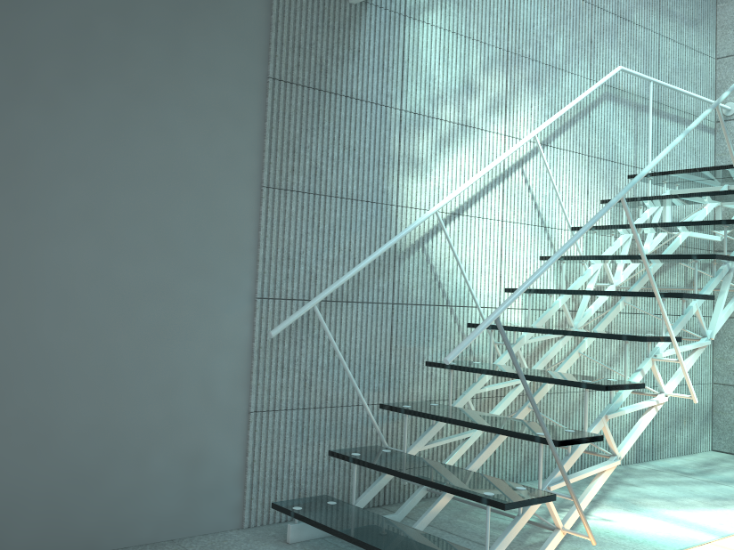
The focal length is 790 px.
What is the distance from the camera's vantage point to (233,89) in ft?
9.09

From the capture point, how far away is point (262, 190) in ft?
9.33

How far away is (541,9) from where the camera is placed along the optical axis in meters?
3.85

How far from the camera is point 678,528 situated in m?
3.12

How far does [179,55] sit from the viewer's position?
2.64m

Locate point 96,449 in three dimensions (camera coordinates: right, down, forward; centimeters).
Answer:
(-85, 55, 248)

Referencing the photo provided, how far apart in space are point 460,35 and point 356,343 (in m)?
1.47

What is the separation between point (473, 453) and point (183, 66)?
2.06 m

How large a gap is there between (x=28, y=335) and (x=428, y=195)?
1.72m

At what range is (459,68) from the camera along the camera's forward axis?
3491 millimetres

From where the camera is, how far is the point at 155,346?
102 inches

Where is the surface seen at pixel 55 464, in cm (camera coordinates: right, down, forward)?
(-94, 57, 240)

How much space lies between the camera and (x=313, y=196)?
2.99 metres

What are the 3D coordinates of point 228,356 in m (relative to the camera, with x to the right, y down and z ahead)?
(-0.49, 0.28, 2.77)

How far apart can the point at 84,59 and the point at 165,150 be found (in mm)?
383

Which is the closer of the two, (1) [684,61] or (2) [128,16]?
(2) [128,16]

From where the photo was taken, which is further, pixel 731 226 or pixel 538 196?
pixel 538 196

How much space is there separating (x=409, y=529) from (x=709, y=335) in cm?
150

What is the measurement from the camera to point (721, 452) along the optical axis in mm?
4843

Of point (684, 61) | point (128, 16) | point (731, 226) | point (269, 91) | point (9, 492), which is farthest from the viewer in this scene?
point (684, 61)

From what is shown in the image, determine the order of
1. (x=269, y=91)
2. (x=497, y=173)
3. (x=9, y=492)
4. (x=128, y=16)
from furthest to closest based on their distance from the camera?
(x=497, y=173) > (x=269, y=91) > (x=128, y=16) > (x=9, y=492)

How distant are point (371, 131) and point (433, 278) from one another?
2.25ft

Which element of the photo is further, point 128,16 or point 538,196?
point 538,196
